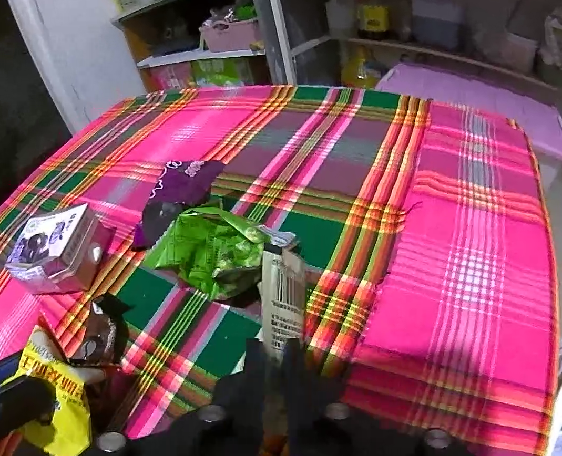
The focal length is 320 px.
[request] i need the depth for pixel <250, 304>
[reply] 160 millimetres
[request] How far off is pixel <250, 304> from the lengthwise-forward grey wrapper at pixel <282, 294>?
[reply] 34 millimetres
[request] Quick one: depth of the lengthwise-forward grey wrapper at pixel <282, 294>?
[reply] 132 millimetres
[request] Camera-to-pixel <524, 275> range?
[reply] 140 millimetres
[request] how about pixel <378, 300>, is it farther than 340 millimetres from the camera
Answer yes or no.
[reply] no
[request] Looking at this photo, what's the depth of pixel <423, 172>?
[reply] 211 millimetres
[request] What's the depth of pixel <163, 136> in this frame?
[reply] 329 millimetres
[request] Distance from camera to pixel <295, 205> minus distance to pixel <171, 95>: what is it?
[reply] -215 millimetres
